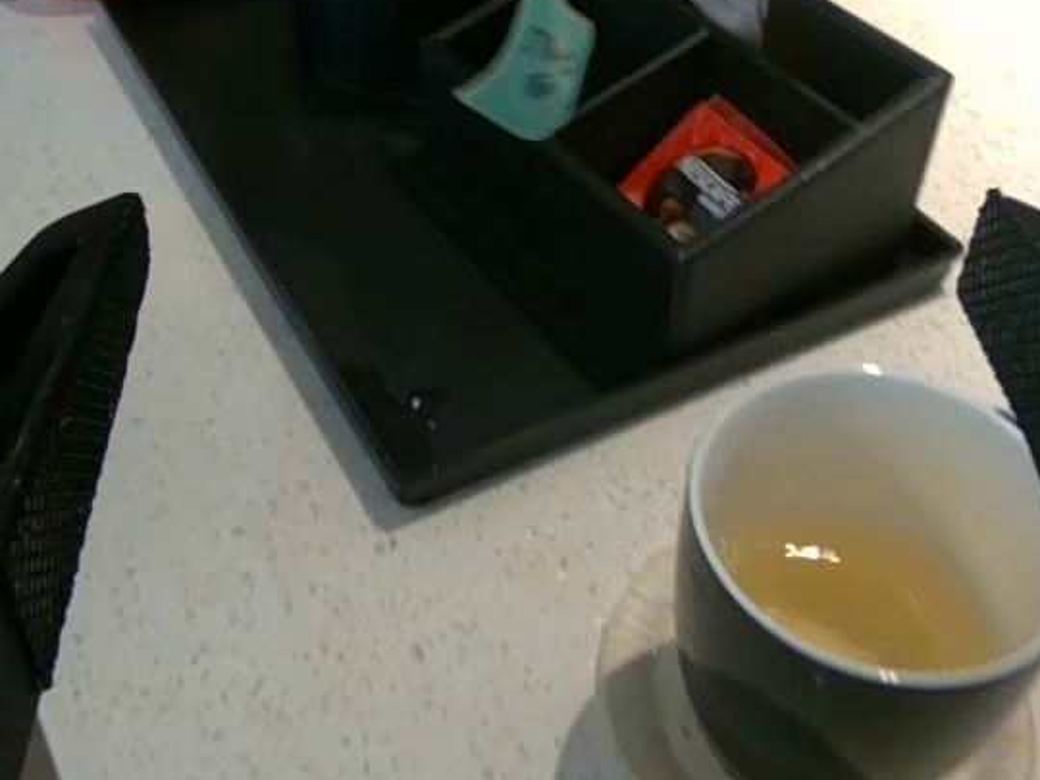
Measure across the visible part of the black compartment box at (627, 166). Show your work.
Actual size ≈ 16.6 cm
Edge pixels: (484, 253), (863, 24)
Size in pixels = √((863 - 484)² + (253 - 24)²) = 443 px
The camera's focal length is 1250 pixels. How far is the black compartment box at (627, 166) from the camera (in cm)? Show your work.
Depth = focal length × actual size / size in pixels = 1250 × 16.6 / 443 = 46.8 cm
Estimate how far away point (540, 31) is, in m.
0.441
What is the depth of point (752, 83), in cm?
46.0
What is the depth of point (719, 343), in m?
0.442
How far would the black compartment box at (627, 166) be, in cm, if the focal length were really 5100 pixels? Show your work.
Depth = focal length × actual size / size in pixels = 5100 × 16.6 / 443 = 191.1 cm
